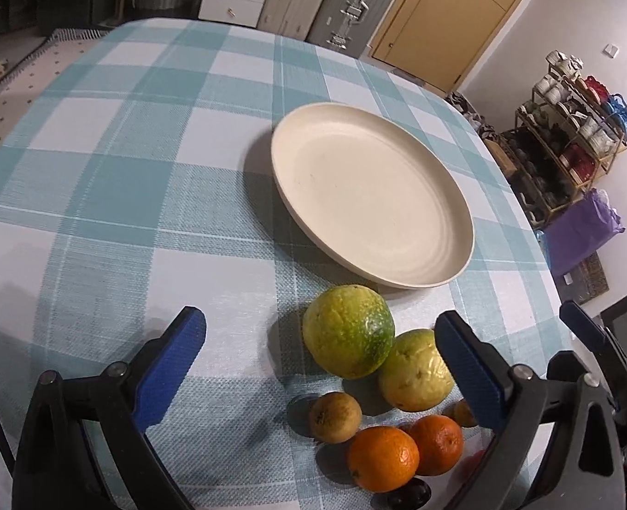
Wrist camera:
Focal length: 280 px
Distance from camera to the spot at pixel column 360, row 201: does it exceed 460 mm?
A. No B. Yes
A. No
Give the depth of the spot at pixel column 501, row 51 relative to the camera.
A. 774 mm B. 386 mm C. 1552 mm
C. 1552 mm
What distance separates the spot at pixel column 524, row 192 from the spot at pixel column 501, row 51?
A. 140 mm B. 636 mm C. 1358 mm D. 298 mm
C. 1358 mm
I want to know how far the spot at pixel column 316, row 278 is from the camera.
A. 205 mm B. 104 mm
A. 205 mm
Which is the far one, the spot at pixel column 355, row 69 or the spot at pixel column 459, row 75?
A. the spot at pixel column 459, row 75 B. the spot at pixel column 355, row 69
A. the spot at pixel column 459, row 75
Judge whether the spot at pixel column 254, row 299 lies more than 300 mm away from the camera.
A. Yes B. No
B. No
